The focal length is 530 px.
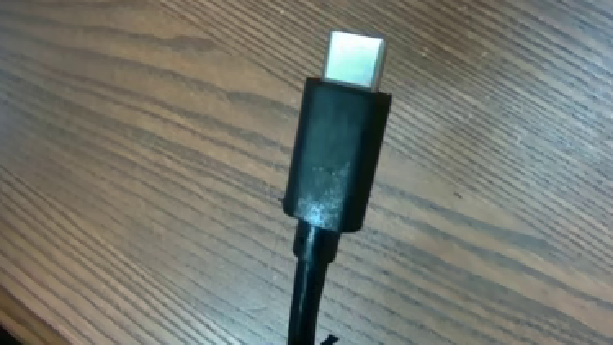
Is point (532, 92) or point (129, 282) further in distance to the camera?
point (129, 282)

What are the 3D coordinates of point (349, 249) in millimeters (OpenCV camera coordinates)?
(20, 36, 244)

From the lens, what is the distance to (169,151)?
0.880ft

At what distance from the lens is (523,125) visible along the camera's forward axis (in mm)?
222

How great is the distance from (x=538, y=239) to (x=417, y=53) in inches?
3.72

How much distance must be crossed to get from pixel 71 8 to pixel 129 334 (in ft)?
0.576

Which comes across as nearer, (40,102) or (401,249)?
(401,249)

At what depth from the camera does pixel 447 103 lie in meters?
0.230

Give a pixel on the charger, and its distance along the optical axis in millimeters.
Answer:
(339, 149), 84 millimeters

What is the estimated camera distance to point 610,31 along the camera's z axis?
0.695 feet

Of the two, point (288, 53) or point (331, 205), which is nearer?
point (331, 205)

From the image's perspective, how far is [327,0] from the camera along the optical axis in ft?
0.799

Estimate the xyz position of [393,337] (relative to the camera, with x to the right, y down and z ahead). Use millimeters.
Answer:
(40, 75, 240)

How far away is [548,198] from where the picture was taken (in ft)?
0.722

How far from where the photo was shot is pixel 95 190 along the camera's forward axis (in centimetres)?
28.1

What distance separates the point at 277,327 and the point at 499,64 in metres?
0.157

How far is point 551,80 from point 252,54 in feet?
0.435

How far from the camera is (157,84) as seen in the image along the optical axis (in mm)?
269
